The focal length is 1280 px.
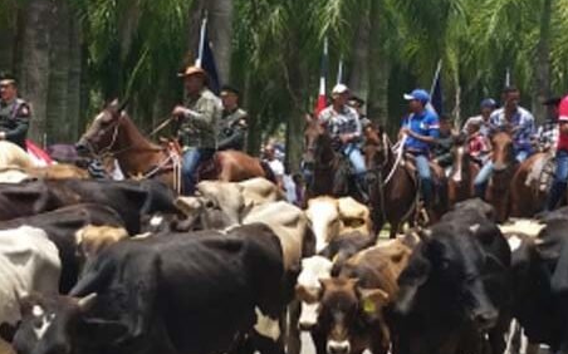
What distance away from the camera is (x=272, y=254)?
28.0 feet

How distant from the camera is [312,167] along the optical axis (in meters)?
16.4

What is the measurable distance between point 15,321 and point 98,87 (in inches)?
1114

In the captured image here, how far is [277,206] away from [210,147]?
13.6ft

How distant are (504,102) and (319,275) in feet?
40.5

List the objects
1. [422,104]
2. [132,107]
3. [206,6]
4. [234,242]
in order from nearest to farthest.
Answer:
[234,242] → [422,104] → [206,6] → [132,107]

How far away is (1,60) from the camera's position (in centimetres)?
2755

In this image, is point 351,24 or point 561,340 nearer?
point 561,340

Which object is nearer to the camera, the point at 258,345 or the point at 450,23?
the point at 258,345

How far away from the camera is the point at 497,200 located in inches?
753

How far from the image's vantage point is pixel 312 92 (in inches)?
1461

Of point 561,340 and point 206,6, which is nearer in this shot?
point 561,340

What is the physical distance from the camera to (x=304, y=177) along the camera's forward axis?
55.2 ft

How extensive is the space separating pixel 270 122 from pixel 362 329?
1246 inches

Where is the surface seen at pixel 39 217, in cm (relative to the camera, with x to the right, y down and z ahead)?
(-192, 32, 1005)

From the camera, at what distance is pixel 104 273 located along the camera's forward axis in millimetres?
7617

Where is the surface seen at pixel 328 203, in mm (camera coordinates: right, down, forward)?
(444, 269, 12766)

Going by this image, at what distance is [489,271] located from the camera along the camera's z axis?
29.2ft

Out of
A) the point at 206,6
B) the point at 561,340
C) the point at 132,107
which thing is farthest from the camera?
the point at 132,107

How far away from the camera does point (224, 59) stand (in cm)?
2249

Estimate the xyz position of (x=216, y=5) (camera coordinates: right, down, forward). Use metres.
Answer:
(-1.16, -2.95, 22.18)

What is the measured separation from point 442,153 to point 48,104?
991 centimetres

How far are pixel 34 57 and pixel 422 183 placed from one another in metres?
7.54
